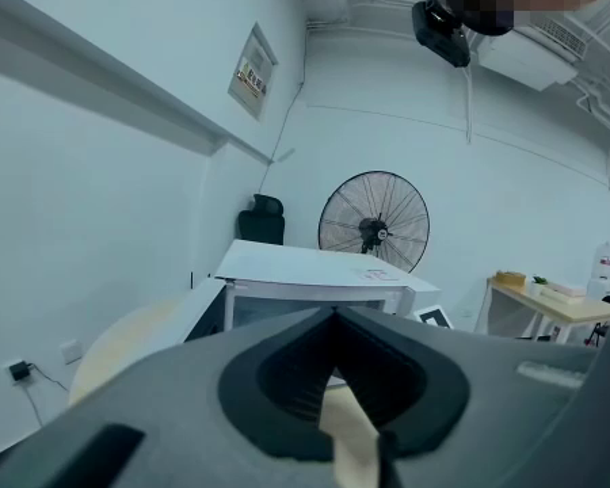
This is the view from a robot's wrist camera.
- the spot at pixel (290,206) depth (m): 1.84
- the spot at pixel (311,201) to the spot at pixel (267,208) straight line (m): 0.41
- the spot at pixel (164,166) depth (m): 0.89
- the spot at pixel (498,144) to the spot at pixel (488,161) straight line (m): 0.24
